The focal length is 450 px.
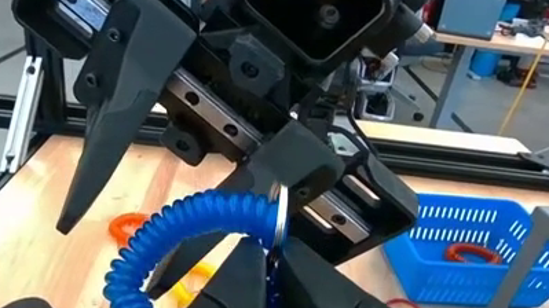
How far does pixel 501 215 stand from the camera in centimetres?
49.1

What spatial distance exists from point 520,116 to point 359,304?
3.765 metres

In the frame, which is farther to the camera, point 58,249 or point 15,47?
point 15,47

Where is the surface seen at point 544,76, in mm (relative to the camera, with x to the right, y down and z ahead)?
(2473, -709, 4454)

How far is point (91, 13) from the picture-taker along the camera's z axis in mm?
167

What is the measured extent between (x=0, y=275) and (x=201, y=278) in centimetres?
17.4

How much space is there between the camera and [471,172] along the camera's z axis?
2.097ft

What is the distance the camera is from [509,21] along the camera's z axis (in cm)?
237.8

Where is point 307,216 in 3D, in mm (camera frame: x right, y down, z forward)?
(15, 29, 207)

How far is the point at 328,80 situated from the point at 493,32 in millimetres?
2126

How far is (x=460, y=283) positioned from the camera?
1.300 feet

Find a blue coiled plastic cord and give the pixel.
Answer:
(142, 246)

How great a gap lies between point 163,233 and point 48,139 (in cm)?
54.0

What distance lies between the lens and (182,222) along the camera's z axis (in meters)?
0.108

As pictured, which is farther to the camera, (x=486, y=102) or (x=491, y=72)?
(x=491, y=72)

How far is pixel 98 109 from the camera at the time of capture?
16.6cm

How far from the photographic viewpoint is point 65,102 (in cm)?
58.1

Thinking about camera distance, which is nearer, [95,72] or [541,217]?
[95,72]
